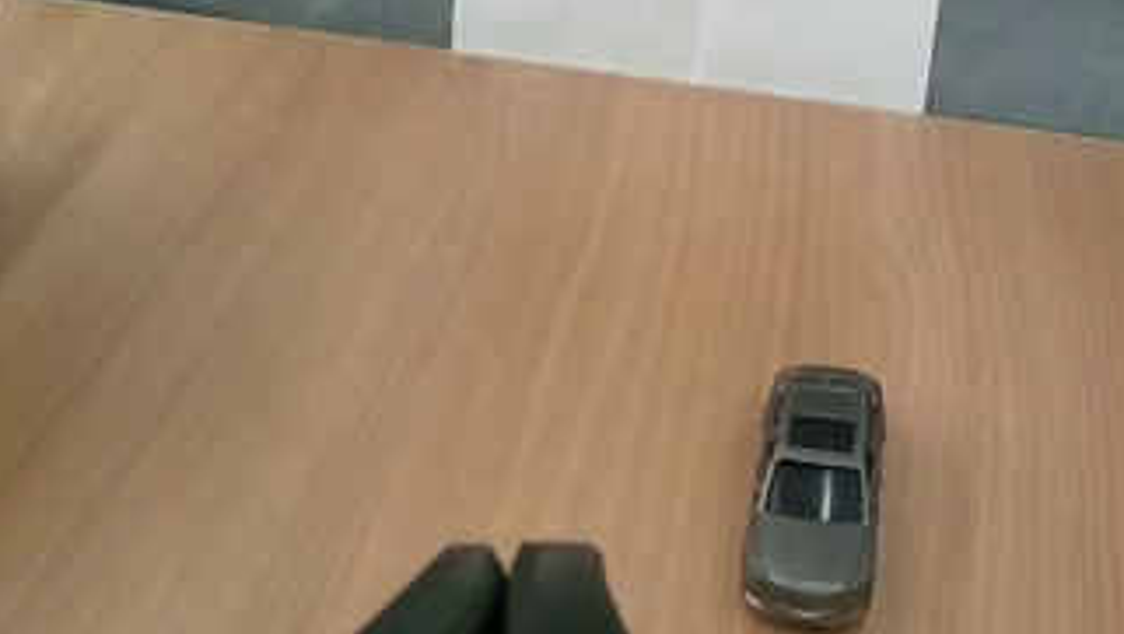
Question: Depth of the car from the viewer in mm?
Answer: about 270 millimeters

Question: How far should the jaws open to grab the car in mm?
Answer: about 25 millimeters

